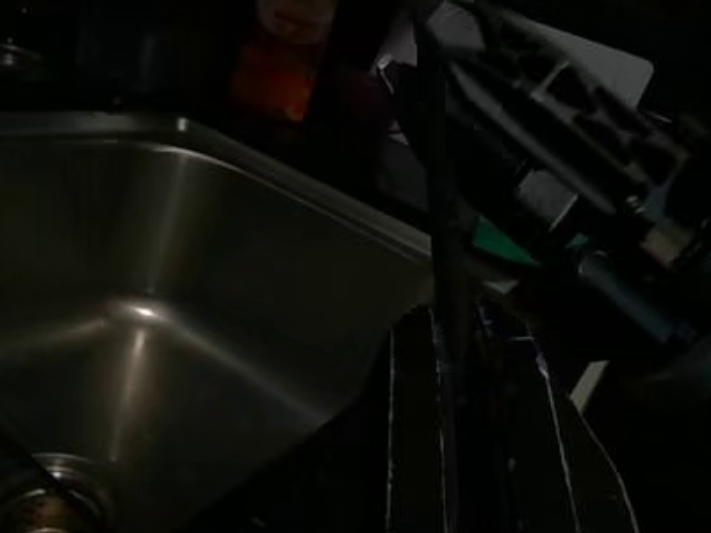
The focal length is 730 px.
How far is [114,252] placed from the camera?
687 millimetres

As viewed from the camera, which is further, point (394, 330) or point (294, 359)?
point (294, 359)

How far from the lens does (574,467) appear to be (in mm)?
72

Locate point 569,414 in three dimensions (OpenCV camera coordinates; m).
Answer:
(0.023, 0.016, 0.078)

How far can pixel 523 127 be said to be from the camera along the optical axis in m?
0.143

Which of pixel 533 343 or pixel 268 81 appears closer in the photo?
pixel 533 343

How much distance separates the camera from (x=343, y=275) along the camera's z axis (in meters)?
0.665

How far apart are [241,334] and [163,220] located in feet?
0.431

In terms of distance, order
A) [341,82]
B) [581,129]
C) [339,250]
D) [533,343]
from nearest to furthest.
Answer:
[533,343], [581,129], [339,250], [341,82]

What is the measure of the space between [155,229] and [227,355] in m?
0.138

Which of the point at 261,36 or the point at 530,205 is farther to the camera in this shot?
the point at 261,36

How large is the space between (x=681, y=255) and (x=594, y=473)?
0.086 metres

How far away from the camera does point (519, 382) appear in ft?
0.268

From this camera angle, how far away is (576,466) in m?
0.072

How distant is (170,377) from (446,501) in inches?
25.34

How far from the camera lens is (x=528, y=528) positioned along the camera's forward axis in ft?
0.217

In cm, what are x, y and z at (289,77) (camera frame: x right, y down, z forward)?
(-6.9, -20.1, 76.7)

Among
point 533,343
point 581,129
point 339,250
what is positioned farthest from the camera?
point 339,250

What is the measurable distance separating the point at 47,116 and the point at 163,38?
5.91 inches

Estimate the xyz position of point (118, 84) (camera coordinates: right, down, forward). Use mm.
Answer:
(-228, -176, 707)

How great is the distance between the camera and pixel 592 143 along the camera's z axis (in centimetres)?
13.8

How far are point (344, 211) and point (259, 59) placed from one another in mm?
208

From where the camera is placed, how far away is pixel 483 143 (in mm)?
148
